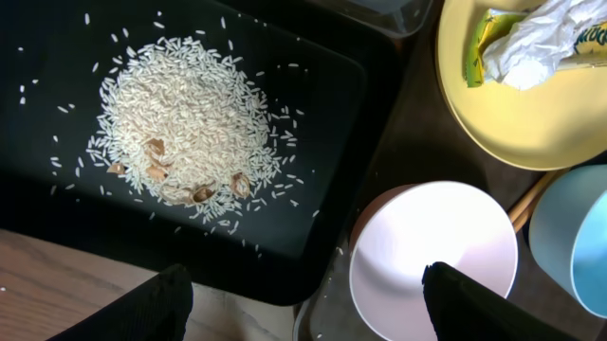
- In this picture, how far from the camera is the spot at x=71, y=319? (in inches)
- 9.2 inches.
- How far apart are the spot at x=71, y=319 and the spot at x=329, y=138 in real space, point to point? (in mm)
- 241 millimetres.
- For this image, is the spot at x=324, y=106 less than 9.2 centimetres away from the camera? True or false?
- False.
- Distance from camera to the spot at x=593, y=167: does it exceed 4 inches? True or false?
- True.
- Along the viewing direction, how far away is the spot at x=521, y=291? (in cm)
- 27.4 centimetres.
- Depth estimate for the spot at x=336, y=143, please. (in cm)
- 23.3 centimetres.
